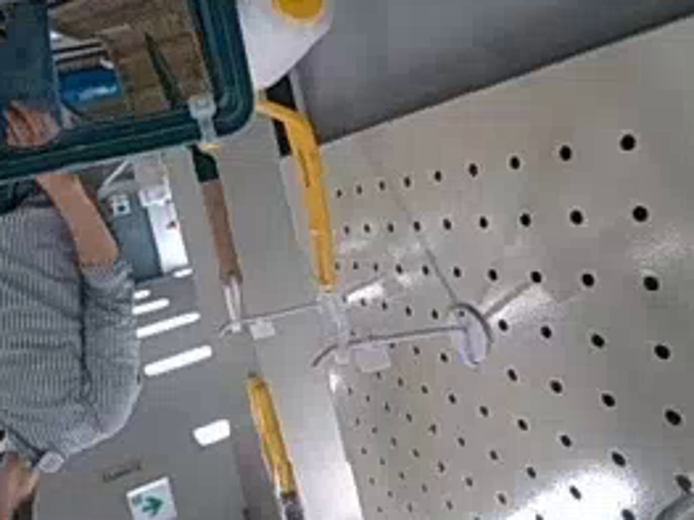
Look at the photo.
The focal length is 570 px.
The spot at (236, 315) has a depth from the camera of 47.3 centimeters.
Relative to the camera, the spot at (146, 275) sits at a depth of 379.3 centimeters.
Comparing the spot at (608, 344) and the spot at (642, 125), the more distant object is the spot at (608, 344).
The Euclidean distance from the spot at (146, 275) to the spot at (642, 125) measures 386.2 centimeters.
